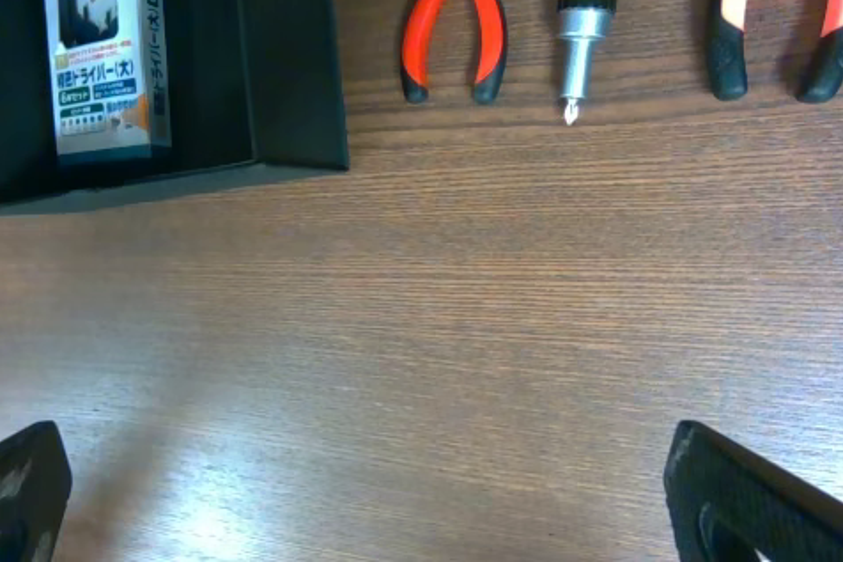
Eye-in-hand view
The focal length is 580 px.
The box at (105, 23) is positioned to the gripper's left.
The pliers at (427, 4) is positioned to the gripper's right.
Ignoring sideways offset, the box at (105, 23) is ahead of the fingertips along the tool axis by 0.288 meters.
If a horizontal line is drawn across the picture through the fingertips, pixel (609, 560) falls below it.
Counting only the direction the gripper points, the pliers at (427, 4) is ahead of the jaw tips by 0.230 meters.
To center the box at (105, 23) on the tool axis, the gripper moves 0.161 meters to the left and 0.048 meters up.
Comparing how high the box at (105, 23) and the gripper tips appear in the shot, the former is higher.
